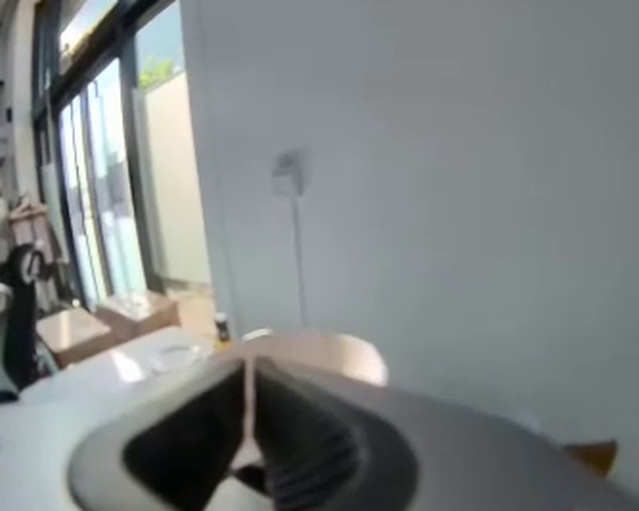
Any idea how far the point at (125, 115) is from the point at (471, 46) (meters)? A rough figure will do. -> 2.09 meters
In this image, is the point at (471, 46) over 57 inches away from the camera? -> no
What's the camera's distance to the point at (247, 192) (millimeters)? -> 942 millimeters
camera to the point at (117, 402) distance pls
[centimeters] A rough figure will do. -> 55 centimeters
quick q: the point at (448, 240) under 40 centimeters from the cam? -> no
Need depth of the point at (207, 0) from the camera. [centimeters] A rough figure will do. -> 82 centimeters
